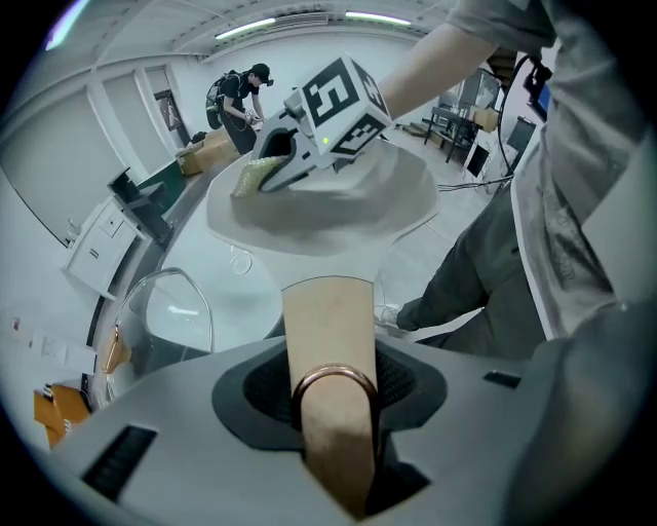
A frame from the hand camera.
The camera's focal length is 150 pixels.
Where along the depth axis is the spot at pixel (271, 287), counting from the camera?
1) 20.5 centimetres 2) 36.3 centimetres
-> 2
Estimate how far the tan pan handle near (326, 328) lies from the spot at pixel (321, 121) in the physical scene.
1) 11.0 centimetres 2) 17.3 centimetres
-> 2
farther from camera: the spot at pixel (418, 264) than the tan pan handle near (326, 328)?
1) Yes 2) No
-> 1
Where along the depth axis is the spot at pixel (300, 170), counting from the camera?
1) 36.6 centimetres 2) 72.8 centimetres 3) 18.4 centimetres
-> 3
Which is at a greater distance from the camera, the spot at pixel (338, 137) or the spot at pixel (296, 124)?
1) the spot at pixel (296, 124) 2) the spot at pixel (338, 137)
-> 1
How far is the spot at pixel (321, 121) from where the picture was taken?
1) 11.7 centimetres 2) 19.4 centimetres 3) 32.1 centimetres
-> 1
